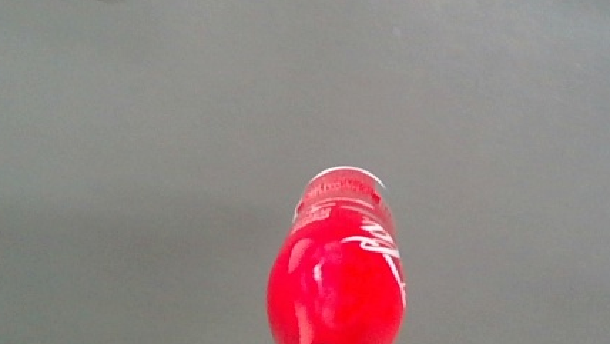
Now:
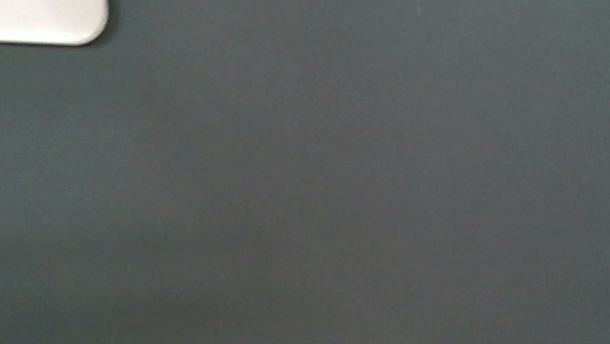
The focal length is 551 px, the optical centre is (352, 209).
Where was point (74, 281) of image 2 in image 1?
[41, 202]
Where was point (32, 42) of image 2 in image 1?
out of view
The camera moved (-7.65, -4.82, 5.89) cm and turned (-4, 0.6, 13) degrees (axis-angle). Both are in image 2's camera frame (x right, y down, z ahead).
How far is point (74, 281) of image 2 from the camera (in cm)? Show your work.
Same point in image 1: (41, 202)
Lens distortion: small
With the camera's turn undone = (41, 202) rotated by (4, -0.6, -13) degrees = (36, 235)
Shift in y = 235 − 281 = -46 px
Pixels from centre = 235 − 209 = 26 px
Depth = (focal length × move down − pixels from centre × move ahead) ÷ shift = (551 × (-4.82) − 26 × 5.89) ÷ (-46) = (-2655.82 − 153.14) ÷ (-46) = -2808.96 ÷ (-46) = 61.1 cm
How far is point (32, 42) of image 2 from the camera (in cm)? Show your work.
Same point in image 1: out of view, so can't triangulate
Estimated depth ≈ 52.8 cm
